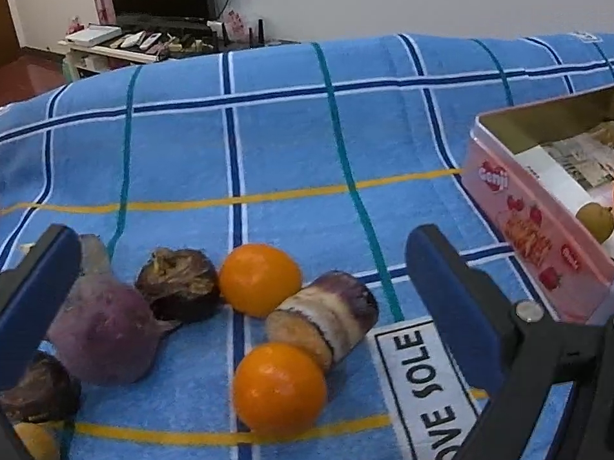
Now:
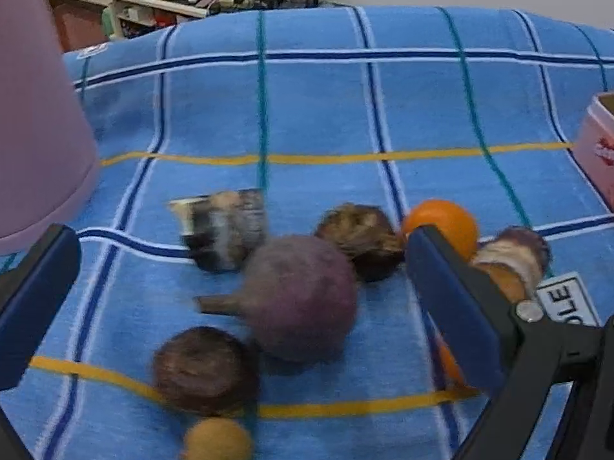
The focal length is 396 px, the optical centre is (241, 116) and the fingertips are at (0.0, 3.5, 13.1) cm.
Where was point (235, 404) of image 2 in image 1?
[43, 415]
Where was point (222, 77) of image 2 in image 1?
[95, 132]
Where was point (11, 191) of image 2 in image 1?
out of view
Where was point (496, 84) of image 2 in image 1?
[371, 115]
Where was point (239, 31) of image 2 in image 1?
[113, 88]
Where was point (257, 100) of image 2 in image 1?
[123, 152]
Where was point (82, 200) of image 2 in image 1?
out of view
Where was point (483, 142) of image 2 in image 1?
[350, 178]
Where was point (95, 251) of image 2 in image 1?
out of view
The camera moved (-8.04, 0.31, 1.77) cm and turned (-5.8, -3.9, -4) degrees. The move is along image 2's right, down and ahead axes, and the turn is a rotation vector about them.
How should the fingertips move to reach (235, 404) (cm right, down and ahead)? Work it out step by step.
Same point in image 1: (43, 415)
Lens distortion: too large to triangulate
Estimated depth ≈ 11.7 cm
Right of the camera ≈ -0.2 cm
Down from the camera ≈ 10.6 cm
Offset = (right, down, depth) − fingertips = (-0.2, 10.6, 11.7) − (0.0, 3.5, 13.1) = (-0.2, 7.1, -1.4) cm
Between the fingers? no
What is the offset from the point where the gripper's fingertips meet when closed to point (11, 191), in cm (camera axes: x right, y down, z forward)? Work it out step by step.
Same point in image 1: out of view, so can't triangulate
Estimated depth ≈ 19.5 cm
Right of the camera ≈ -13.1 cm
Down from the camera ≈ 4.3 cm
Offset = (right, down, depth) − fingertips = (-13.1, 4.3, 19.5) − (0.0, 3.5, 13.1) = (-13.1, 0.8, 6.4) cm
Between the fingers? no
